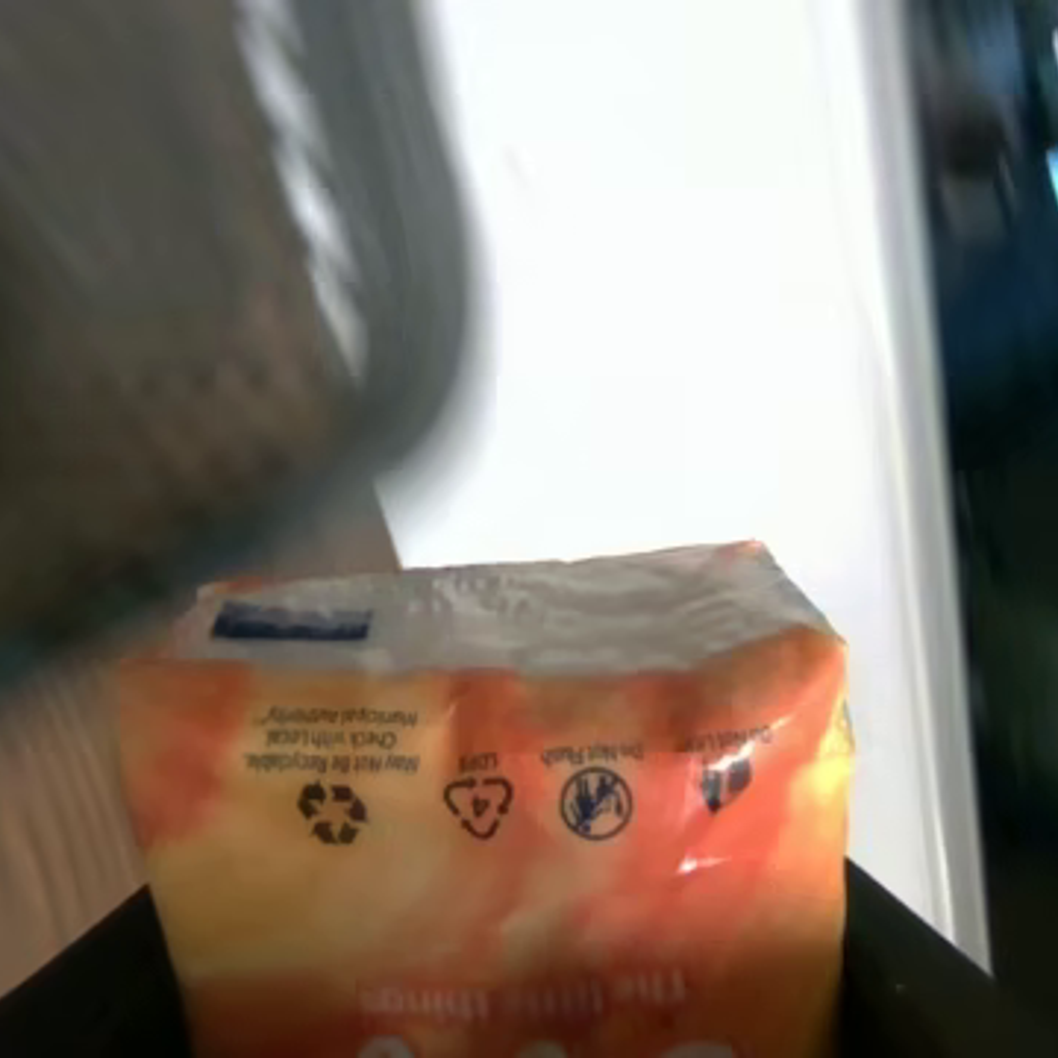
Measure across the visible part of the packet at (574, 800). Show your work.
Real size: about 5.0 cm
Endpoints: (130, 800), (844, 800)
Apparent size = 844 - 130 = 714 px
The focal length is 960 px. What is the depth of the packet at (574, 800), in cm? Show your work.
Depth = focal length * real size / apparent size = 960 * 5.0 / 714 = 6.7 cm
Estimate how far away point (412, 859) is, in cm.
6.5
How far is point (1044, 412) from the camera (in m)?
0.547
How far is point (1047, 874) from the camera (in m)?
0.642
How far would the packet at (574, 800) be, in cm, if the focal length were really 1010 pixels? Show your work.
Depth = focal length * real size / apparent size = 1010 * 5.0 / 714 = 7.1 cm
